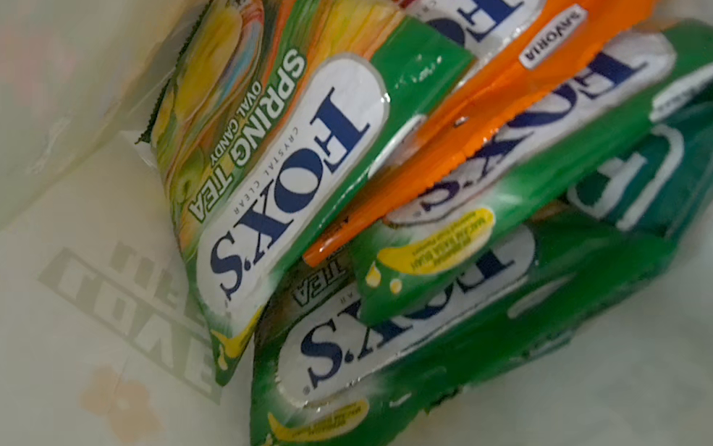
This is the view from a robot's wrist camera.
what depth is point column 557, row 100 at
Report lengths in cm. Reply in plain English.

From where the picture was taken, point column 557, row 100 is about 17.0 cm away.

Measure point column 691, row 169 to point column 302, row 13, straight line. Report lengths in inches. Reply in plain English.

Point column 302, row 13 lies at a distance from point column 691, row 169 of about 5.9 in.

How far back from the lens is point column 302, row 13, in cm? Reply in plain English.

The range from the camera to point column 302, row 13 is 17.9 cm.

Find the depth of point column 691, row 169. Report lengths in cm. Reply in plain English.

From the viewpoint of this photo, point column 691, row 169 is 17.9 cm away.

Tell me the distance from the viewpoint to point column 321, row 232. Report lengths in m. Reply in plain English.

In this image, the depth of point column 321, row 232 is roughly 0.178 m.

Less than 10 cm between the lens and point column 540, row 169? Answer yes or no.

no

